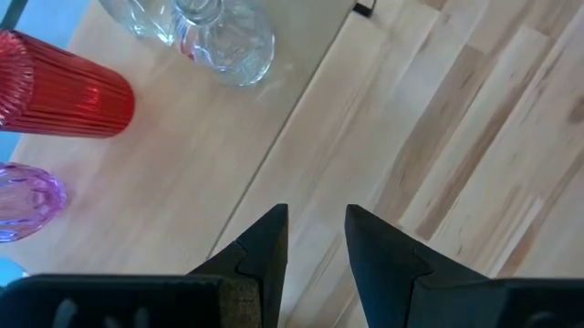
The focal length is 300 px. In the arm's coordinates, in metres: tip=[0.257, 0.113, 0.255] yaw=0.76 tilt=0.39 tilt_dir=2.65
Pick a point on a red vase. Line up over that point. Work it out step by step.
Red vase: pixel (66, 97)
Going straight down, the gripper lands at: (330, 186)
Offset right in the image ~ -0.159 m
Offset up in the image ~ 0.065 m
Image right, in the arm's axes = (cos(yaw), sin(yaw)) = (cos(0.76), sin(0.76)) = (0.725, 0.689)
Image up, in the arm's axes = (-sin(yaw), cos(yaw)) = (-0.689, 0.725)
Move = offset right * image right + offset up * image up = -0.159 * (0.725, 0.689) + 0.065 * (-0.689, 0.725) = (-0.160, -0.062) m
New position = tip + move = (0.257, 0.113) + (-0.160, -0.062) = (0.097, 0.051) m
Distance to move = sqrt((-0.160)**2 + (-0.062)**2) = 0.172 m
Lined up before the move (within 0.02 m)? 0.172 >= 0.02, so no
